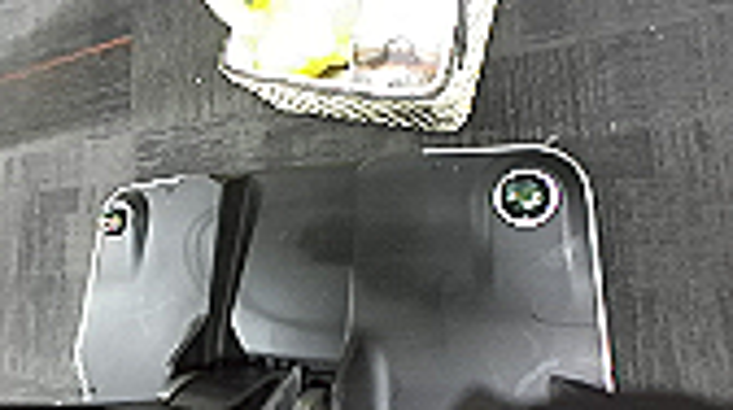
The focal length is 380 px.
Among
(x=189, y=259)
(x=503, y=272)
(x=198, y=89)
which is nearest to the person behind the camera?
(x=503, y=272)

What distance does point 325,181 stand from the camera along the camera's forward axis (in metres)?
0.494

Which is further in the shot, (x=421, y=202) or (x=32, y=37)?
(x=32, y=37)

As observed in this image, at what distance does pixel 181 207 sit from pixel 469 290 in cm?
39.1

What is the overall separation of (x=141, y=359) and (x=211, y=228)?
189 mm

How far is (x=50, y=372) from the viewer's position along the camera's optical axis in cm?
99.7

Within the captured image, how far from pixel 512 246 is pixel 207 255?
14.40 inches

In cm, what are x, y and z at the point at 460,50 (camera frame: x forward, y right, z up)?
(49.9, 13.7, 20.8)

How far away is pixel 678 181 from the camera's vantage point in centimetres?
54.2

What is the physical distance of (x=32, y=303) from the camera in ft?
3.426

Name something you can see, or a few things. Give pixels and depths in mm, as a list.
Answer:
- basket (359, 58): 649 mm

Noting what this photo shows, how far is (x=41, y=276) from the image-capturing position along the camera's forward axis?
1.038 metres

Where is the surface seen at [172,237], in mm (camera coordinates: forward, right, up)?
(520, -251, -40)

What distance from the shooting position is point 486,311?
14.33 inches

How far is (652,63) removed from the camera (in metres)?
0.562

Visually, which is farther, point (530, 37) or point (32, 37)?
point (32, 37)

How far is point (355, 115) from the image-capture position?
0.685 meters

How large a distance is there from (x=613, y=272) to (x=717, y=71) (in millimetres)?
317
